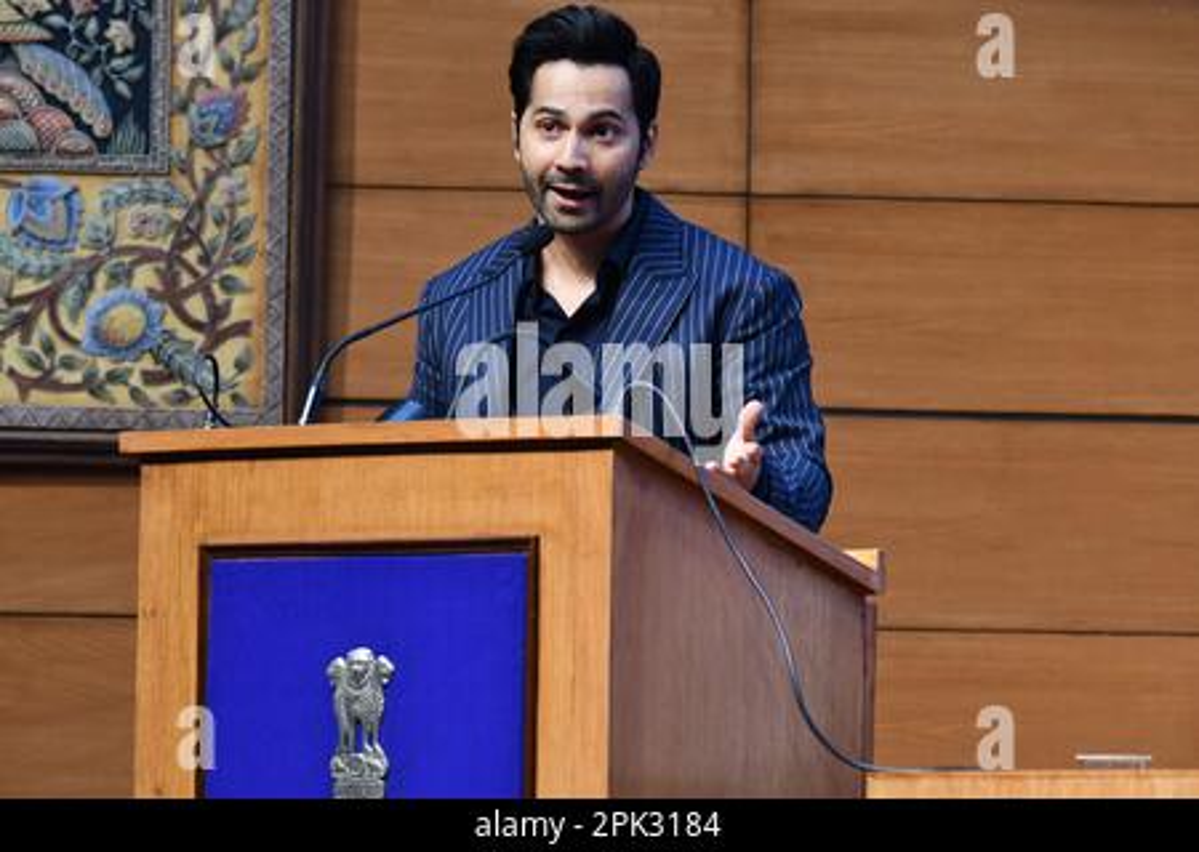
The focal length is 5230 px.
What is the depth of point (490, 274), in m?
5.546
